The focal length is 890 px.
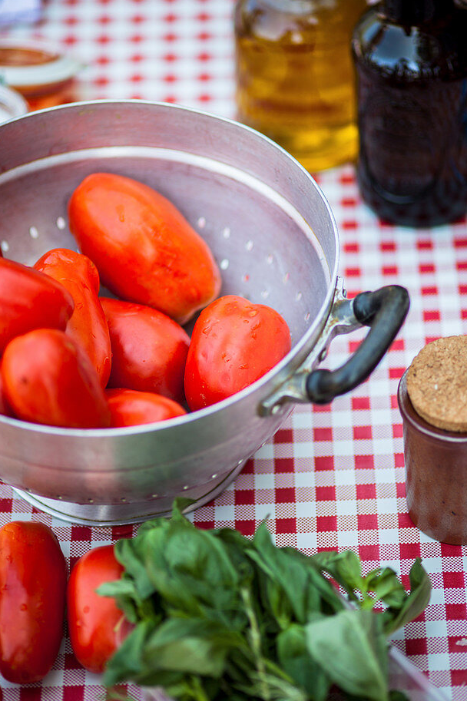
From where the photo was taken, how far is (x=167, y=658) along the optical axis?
1.70 feet

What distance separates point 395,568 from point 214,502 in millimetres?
162

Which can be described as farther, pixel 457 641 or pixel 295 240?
pixel 295 240

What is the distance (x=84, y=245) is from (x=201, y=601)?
37cm

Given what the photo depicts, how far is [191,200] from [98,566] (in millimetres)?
387

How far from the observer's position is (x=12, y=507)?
0.78 meters

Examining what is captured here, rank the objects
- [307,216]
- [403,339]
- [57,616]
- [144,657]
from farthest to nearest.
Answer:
[403,339], [307,216], [57,616], [144,657]

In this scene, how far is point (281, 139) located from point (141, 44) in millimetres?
318

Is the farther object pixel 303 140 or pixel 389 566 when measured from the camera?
pixel 303 140

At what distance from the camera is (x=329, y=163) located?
1.06 meters

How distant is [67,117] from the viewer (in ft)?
2.71

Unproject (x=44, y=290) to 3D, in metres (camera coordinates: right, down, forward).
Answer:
(-0.14, -0.04, 0.64)

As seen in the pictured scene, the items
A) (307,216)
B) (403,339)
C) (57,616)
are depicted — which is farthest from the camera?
(403,339)

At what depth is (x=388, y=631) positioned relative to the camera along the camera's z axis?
0.59m

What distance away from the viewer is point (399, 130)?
90 cm

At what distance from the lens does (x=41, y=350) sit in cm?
58

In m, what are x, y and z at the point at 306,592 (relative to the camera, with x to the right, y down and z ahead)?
(0.05, 0.16, 0.58)

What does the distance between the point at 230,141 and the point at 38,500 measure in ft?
1.18

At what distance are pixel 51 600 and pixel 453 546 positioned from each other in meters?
0.33

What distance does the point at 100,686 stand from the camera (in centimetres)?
65

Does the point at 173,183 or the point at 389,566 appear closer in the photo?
the point at 389,566

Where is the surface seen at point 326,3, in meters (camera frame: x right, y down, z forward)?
(0.10, -0.38, 0.97)

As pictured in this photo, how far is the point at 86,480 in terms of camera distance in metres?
0.61
